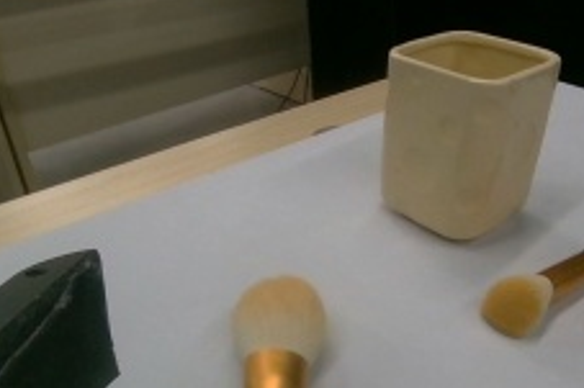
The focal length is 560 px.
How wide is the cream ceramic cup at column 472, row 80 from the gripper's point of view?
9.7 cm
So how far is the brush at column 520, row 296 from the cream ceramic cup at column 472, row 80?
11.6 cm
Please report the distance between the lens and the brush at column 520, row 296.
28.5 cm
